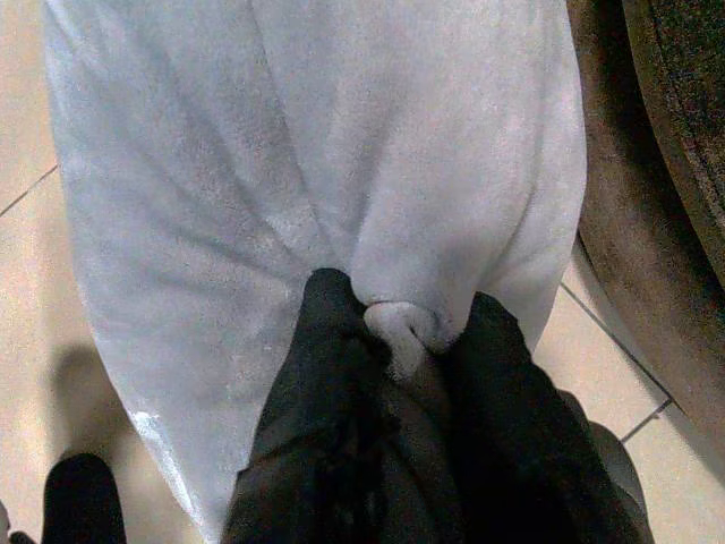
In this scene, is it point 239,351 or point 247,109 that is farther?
point 239,351

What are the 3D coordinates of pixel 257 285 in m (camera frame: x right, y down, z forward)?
(-0.023, 0.004, 0.101)

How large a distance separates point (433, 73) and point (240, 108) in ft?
0.107

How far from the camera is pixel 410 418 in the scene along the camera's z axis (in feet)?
0.202

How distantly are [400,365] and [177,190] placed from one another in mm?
60

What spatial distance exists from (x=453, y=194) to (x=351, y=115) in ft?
0.062

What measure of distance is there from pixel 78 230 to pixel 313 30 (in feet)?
0.261

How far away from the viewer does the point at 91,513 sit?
50.4 cm

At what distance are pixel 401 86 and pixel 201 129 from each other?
1.54 inches

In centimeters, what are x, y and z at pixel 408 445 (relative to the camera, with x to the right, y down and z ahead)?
(0.6, 2.3, 6.0)

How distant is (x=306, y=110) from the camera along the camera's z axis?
0.069 m

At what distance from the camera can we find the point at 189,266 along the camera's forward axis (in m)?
0.102

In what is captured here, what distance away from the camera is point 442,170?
6.8 cm

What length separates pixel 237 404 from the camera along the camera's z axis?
4.28 inches

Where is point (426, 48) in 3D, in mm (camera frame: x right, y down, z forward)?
(9, -30, 63)

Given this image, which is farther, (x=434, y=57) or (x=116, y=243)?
(x=116, y=243)

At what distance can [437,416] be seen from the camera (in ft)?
0.210

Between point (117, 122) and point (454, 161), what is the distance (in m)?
0.068

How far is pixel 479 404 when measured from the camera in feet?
0.205

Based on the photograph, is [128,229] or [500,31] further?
[128,229]

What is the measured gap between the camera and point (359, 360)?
0.209 ft
